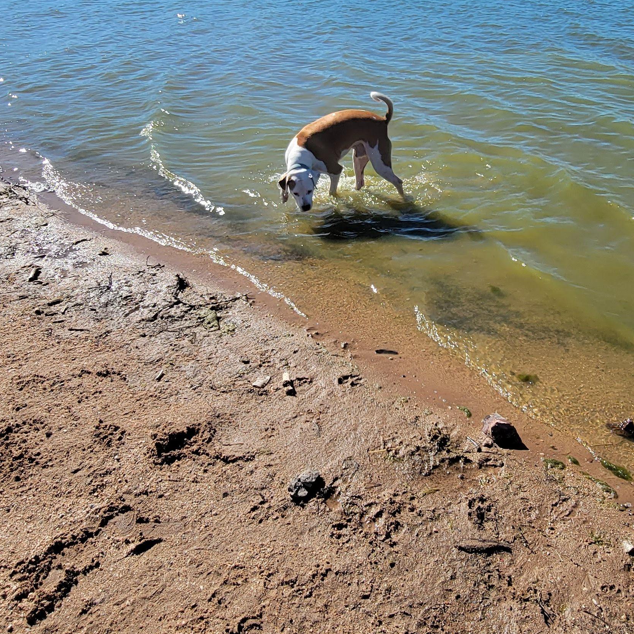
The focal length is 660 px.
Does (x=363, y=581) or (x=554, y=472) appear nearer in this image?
(x=363, y=581)

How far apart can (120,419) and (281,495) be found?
129 cm

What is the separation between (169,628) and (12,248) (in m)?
5.21

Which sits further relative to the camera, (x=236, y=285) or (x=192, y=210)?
(x=192, y=210)

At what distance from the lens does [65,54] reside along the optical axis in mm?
18307

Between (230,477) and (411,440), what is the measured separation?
113 cm

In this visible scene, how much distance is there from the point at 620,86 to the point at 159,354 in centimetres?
1287

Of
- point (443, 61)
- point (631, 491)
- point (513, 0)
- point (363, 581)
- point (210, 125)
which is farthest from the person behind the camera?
point (513, 0)

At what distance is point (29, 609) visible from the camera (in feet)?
10.9

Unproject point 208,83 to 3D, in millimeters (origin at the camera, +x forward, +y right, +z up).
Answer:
(15110, -2440, 5435)

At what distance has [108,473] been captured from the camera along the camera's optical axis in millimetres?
4091

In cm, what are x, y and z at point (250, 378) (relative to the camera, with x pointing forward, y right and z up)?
(506, -46, -42)

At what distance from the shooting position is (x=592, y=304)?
6.25 meters

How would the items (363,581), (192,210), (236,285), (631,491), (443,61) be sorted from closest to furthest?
(363,581) → (631,491) → (236,285) → (192,210) → (443,61)

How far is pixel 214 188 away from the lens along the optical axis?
9.60m

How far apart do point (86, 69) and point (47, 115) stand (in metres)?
4.14

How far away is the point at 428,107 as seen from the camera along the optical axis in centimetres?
1297

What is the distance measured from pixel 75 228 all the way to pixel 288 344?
12.4 ft

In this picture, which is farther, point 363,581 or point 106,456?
point 106,456

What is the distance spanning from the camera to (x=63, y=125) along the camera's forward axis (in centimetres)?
1264

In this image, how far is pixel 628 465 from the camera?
14.3ft

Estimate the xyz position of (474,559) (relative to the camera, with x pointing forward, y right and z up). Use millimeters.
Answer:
(3484, 829, -1228)

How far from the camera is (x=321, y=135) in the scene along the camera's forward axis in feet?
27.0
